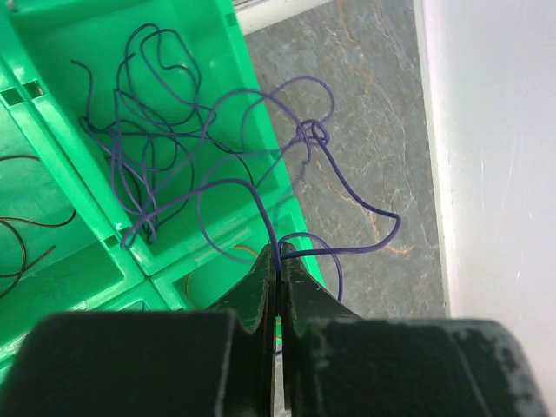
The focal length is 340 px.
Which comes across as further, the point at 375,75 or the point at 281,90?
the point at 375,75

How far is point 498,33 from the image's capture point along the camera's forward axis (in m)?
0.34

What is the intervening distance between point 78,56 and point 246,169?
0.460 ft

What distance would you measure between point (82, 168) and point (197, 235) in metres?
0.08

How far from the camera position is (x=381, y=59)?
1.200 ft

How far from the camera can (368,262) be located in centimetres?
45.8

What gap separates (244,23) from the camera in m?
0.29

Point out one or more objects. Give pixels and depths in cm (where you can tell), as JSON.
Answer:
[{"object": "orange wire", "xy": [247, 248]}, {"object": "bin wall", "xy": [254, 115], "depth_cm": 22.7}, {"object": "small knot", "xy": [313, 133], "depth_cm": 33.9}, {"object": "thin purple cable", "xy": [261, 204]}]

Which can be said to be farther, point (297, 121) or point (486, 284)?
point (486, 284)

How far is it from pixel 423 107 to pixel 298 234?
10.50 inches

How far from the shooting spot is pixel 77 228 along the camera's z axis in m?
0.26

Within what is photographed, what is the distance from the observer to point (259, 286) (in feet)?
0.32

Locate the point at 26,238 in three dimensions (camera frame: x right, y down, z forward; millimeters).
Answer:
(-187, 21, 246)

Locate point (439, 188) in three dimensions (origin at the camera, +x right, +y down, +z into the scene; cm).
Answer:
(22.5, -3.1, 48.9)

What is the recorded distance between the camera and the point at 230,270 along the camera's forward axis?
13.49 inches

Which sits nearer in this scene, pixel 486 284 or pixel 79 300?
pixel 79 300

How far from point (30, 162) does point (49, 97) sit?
90mm

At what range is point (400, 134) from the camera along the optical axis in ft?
1.36
